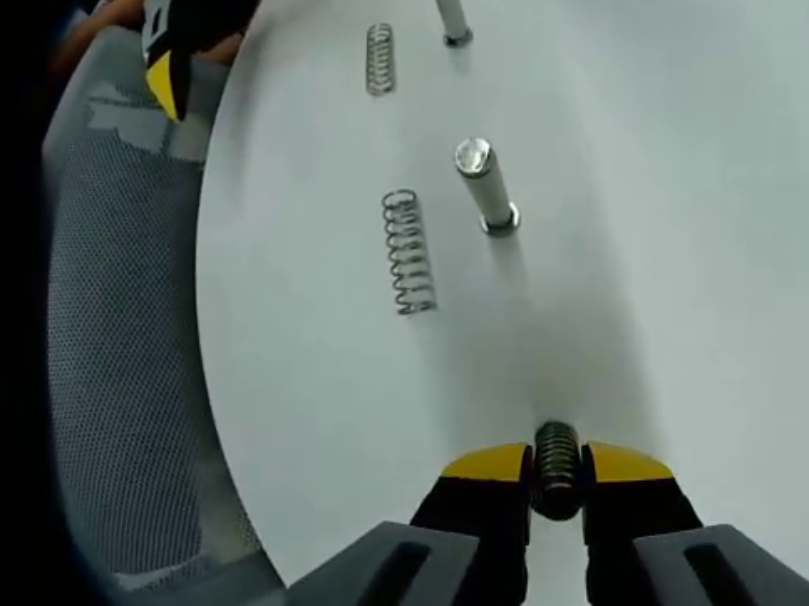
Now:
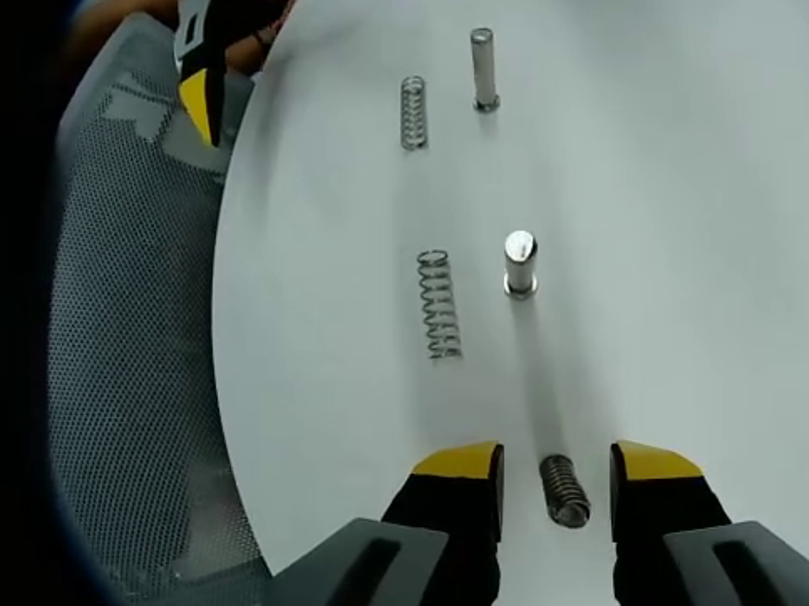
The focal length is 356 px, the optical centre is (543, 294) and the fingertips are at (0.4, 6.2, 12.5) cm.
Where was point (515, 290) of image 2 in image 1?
[492, 226]
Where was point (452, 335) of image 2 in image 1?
[424, 285]
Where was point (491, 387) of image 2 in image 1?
[474, 343]
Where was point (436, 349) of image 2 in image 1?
[404, 301]
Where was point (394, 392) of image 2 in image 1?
[368, 358]
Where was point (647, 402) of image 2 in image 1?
[659, 351]
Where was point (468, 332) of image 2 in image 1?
[443, 280]
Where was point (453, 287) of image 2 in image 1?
[424, 230]
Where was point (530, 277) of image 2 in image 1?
[507, 207]
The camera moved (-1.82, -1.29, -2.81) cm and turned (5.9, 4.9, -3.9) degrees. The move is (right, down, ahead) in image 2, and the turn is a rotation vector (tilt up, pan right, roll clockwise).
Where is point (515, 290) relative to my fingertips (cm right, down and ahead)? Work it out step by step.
Same point in image 1: (492, 226)
Lens distortion: small
Without the rotation = (492, 226) rotated by (-5.9, -4.9, 3.9) degrees = (465, 258)
Parallax in x = 465 - 515 = -50 px
Pixels from centre = 465 - 543 = -78 px
Depth = (focal length * move right - pixels from centre * move ahead) / parallax = (356 * (-1.82) - (-78) * (-2.81)) / (-50) = (-647.92 - 219.18) / (-50) = -867.1 / (-50) = 17.3 cm
Right of the camera = (x - centre x) * depth / focal length = (515 - 543) * 17.3 / 356 = -1.4 cm
Down from the camera = (y - centre y) * depth / focal length = (290 - 294) * 17.3 / 356 = -0.2 cm
Offset = (right, down, depth) - fingertips = (-1.4, -0.2, 17.3) - (0.4, 6.2, 12.5) = (-1.8, -6.4, 4.8) cm
Between the fingers? no
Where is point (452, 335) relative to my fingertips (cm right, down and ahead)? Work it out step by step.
Same point in image 1: (424, 285)
Lens distortion: small
Without the rotation = (424, 285) rotated by (-5.9, -4.9, 3.9) degrees = (389, 313)
Parallax in x = 389 - 452 = -63 px
Pixels from centre = 389 - 543 = -154 px
Depth = (focal length * move right - pixels from centre * move ahead) / parallax = (356 * (-1.82) - (-154) * (-2.81)) / (-63) = (-647.92 - 432.74) / (-63) = -1080.66 / (-63) = 17.2 cm
Right of the camera = (x - centre x) * depth / focal length = (452 - 543) * 17.2 / 356 = -4.4 cm
Down from the camera = (y - centre y) * depth / focal length = (335 - 294) * 17.2 / 356 = 2.0 cm
Offset = (right, down, depth) - fingertips = (-4.4, 2.0, 17.2) - (0.4, 6.2, 12.5) = (-4.8, -4.2, 4.7) cm
Between the fingers? no
